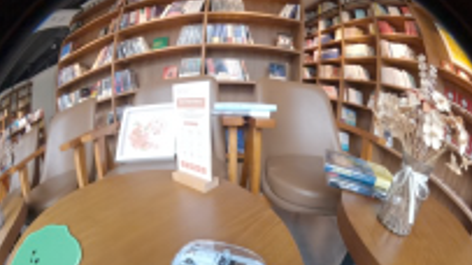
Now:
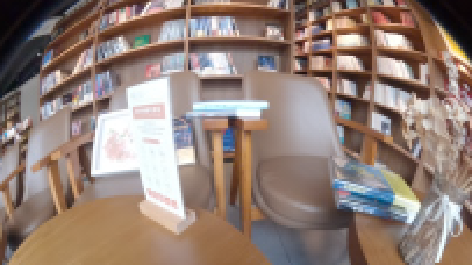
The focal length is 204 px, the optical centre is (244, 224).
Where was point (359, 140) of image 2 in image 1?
[361, 146]
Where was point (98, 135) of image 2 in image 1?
[124, 126]
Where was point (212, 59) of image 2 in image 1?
[227, 65]
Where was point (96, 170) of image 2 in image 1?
[120, 156]
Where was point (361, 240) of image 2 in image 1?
[345, 206]
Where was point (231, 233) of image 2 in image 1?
[244, 194]
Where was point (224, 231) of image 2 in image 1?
[239, 192]
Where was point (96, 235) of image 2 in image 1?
[134, 193]
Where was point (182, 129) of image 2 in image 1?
hidden
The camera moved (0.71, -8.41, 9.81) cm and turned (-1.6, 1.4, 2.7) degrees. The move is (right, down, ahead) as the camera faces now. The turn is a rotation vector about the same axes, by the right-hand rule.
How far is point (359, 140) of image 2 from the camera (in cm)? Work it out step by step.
Same point in image 1: (361, 146)
Lens distortion: too large to triangulate
Estimated depth ≈ 207.4 cm
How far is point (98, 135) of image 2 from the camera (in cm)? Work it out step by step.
Same point in image 1: (124, 126)
Lens distortion: too large to triangulate
Estimated depth ≈ 65.0 cm
